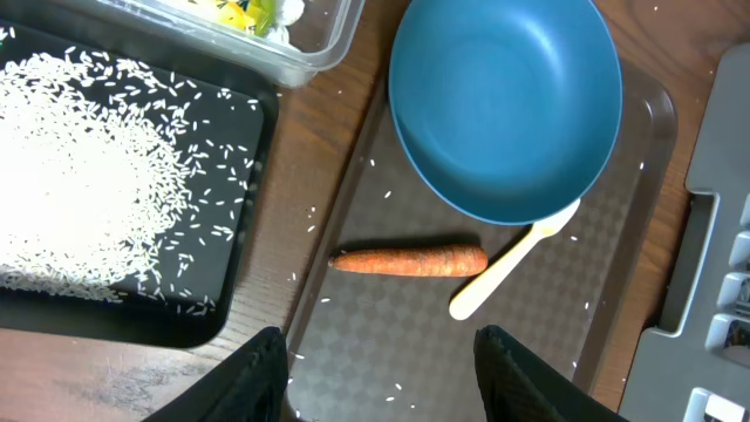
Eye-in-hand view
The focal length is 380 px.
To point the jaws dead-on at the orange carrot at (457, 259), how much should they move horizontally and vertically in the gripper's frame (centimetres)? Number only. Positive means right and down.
(6.5, 10.0)
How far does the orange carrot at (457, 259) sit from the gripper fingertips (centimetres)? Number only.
22.5
